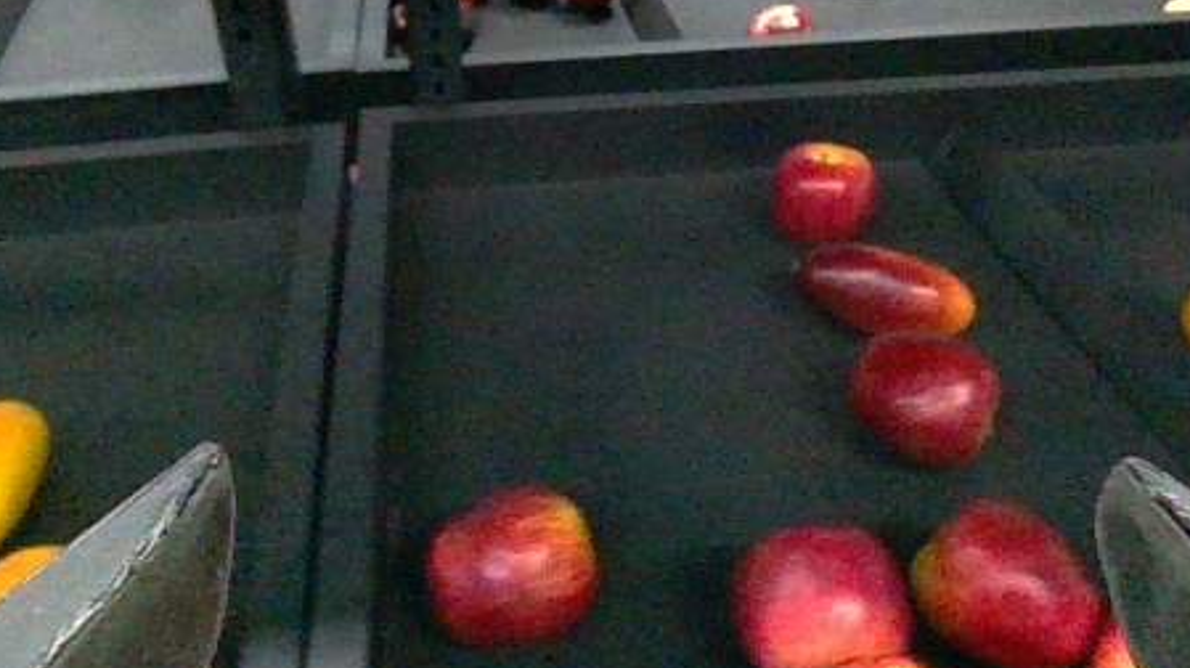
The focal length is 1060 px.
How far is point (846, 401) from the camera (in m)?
0.704
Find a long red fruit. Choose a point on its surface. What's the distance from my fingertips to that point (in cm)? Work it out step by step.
Where the fingertips would meet: at (661, 490), depth ≈ 10.0 cm
Long red fruit: at (886, 292), depth ≈ 75.0 cm
Forward = object depth - fingertip depth = 75.0 - 10.0 = 65.0 cm
Right of the fingertips ≈ 21.1 cm
Down from the fingertips ≈ 0.5 cm
Distance = √(forward² + right² + down²) = √(65.0² + 21.1² + 0.5²) = 68.3 cm
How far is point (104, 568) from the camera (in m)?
0.079
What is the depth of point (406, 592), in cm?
57.7
